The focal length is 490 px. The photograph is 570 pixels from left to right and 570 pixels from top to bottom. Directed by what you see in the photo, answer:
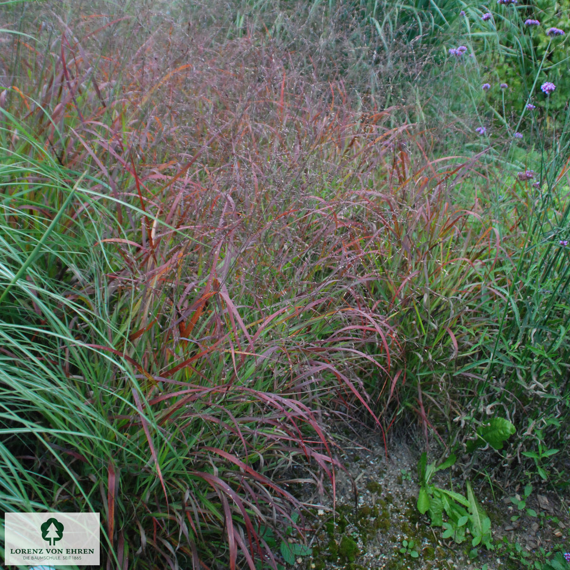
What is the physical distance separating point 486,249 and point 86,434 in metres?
1.90

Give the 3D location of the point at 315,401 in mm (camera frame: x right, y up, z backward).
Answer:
(119, -450, -1898)

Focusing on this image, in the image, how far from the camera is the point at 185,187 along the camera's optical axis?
1.91 meters

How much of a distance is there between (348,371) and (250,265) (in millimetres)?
615

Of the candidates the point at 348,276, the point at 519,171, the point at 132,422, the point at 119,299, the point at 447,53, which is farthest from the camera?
the point at 447,53

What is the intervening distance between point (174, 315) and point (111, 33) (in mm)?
1333

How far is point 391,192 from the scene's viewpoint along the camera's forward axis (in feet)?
7.61

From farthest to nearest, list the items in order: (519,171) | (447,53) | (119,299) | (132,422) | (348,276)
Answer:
(447,53), (519,171), (348,276), (119,299), (132,422)

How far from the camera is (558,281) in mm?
1837

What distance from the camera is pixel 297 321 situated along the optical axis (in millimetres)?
1718

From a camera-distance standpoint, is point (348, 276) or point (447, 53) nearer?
point (348, 276)

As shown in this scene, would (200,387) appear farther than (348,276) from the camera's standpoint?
No

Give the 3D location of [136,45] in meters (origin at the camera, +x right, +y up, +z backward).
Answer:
(-0.80, 1.29, -2.63)

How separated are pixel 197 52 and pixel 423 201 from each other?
149cm

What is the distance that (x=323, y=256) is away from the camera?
6.37ft

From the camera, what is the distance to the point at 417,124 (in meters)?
2.59

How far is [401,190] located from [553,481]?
1.39 meters

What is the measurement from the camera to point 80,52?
6.99 ft

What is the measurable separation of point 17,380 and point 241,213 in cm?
97

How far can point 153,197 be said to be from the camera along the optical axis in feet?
6.62

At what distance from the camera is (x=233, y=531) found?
1369mm

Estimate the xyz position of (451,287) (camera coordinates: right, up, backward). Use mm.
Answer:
(717, -11, -2117)

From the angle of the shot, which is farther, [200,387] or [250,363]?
[250,363]
